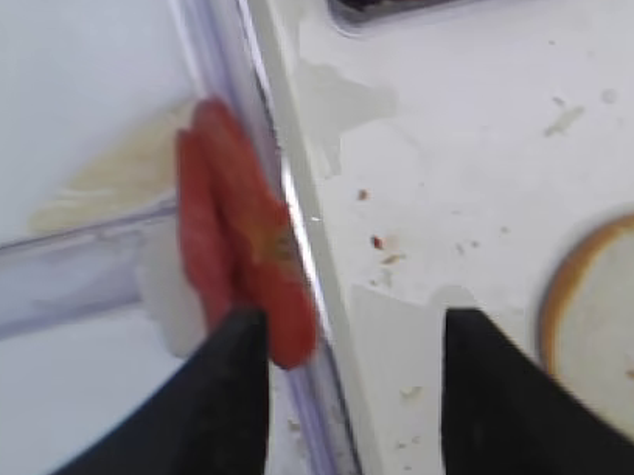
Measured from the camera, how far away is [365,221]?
11.32 inches

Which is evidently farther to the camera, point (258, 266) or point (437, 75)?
point (437, 75)

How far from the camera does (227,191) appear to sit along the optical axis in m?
0.24

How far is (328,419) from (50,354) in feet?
0.36

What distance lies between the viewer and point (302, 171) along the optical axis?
0.28m

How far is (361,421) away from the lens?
0.31 meters

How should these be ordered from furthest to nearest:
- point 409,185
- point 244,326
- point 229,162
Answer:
point 409,185 → point 229,162 → point 244,326

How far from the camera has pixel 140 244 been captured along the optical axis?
285 millimetres

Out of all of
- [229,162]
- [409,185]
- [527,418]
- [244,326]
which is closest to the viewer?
[527,418]

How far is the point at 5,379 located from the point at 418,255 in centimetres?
16.3

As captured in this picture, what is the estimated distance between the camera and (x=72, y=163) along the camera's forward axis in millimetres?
275

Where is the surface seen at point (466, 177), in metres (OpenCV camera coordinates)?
(0.057, -0.023, 0.285)

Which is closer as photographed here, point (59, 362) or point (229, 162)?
point (229, 162)

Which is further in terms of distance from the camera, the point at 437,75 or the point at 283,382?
the point at 283,382

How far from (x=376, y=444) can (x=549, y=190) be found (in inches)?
4.87

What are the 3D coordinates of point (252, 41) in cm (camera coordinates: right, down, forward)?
(-2.3, -6.9, 26.5)

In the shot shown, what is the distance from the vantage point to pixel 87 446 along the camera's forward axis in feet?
1.02

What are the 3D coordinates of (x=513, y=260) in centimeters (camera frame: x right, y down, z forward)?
(7.7, 0.9, 29.5)

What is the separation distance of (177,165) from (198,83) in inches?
1.63

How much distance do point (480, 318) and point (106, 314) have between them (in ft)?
0.69

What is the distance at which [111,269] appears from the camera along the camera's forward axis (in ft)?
0.94

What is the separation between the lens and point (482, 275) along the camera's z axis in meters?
0.30

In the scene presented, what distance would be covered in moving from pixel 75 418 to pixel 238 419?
0.749 feet
